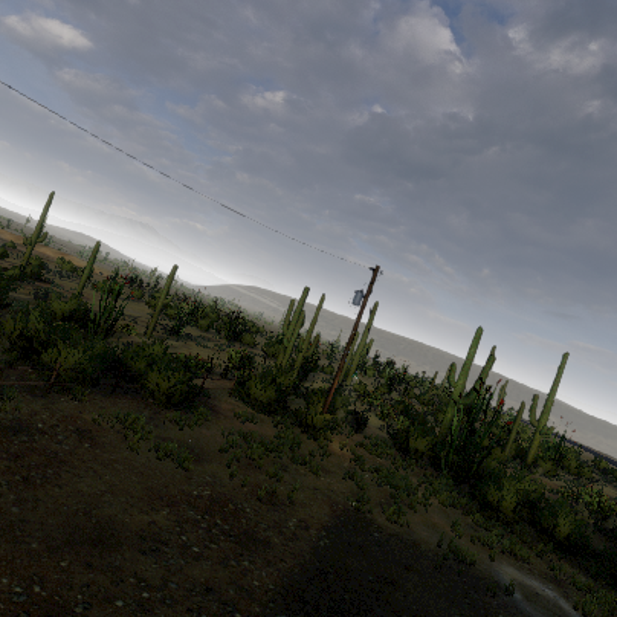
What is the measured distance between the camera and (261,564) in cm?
927

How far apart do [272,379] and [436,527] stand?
9.30 metres

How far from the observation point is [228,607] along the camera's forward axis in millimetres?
7459

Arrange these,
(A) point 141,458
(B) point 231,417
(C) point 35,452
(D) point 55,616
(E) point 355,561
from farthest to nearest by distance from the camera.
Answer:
(B) point 231,417 → (A) point 141,458 → (E) point 355,561 → (C) point 35,452 → (D) point 55,616

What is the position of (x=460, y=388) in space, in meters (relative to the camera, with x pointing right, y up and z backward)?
(7.98, -4.21, -26.04)

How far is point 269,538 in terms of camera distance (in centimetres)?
1056

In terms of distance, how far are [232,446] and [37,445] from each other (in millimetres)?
6310

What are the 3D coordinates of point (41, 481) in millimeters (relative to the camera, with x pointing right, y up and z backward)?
(-4925, -3200, -9056)

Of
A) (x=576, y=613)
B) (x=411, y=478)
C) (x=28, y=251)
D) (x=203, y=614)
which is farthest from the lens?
(x=28, y=251)

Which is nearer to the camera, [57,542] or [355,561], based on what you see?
[57,542]

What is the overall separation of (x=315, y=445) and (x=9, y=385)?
11.6 m

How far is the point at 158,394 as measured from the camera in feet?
52.3

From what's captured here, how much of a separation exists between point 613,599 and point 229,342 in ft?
143

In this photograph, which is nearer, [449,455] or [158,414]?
[158,414]

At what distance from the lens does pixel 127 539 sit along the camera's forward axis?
8.29 metres

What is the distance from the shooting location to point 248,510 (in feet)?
37.9

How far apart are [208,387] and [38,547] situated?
1589 centimetres

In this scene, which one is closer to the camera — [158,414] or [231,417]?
[158,414]

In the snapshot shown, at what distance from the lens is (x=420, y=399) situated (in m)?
64.5

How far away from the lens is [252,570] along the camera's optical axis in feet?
29.2

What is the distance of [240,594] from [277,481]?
6286mm

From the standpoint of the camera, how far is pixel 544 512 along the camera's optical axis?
1885 cm

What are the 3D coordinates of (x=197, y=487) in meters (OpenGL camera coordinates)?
(-2.61, -4.22, -11.60)
